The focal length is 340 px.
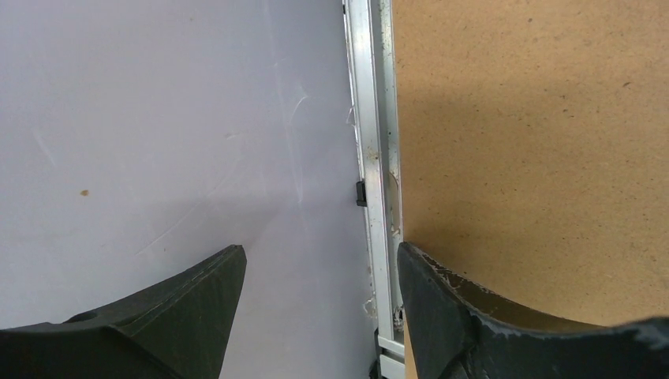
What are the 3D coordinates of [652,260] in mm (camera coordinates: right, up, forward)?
(93, -20, 99)

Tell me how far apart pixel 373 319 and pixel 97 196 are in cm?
20.4

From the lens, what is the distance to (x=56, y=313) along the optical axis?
100 mm

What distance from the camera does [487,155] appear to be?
4.44 inches

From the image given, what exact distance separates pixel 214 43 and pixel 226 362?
0.457 ft

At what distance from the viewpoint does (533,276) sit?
12.0 cm

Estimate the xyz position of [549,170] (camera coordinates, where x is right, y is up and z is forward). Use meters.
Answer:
(0.065, 0.007, 0.104)

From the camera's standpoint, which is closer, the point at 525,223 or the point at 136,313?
the point at 136,313

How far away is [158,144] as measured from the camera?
4.59 inches

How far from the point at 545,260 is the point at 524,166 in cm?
3.5

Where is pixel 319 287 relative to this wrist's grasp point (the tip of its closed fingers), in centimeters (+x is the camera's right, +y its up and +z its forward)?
(-0.4, -3.2, 5.7)

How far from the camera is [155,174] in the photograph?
0.12 m

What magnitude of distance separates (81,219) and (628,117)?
0.518 ft

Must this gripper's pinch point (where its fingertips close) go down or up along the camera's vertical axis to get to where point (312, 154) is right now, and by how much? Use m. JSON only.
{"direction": "up", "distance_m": 0.045}

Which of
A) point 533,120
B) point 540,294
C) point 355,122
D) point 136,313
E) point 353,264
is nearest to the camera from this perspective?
point 136,313

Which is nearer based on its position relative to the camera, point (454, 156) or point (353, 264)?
point (454, 156)

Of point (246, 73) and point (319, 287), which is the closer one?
point (246, 73)

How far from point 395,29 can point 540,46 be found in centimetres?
4.5

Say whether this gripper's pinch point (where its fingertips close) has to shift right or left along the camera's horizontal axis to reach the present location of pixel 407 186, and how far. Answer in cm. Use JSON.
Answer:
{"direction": "right", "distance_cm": 3.5}

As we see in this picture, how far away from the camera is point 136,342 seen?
0.07 meters

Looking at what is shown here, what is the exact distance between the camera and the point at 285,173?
167mm

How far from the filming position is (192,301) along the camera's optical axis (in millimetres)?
93

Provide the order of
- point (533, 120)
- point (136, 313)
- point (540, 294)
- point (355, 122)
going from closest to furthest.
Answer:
point (136, 313) → point (533, 120) → point (540, 294) → point (355, 122)

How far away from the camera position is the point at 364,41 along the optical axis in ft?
0.53

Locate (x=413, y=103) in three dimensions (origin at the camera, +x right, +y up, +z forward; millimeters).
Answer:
(26, 32, 120)

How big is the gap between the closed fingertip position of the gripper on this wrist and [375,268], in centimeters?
7.1

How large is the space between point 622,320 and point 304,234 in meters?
0.14
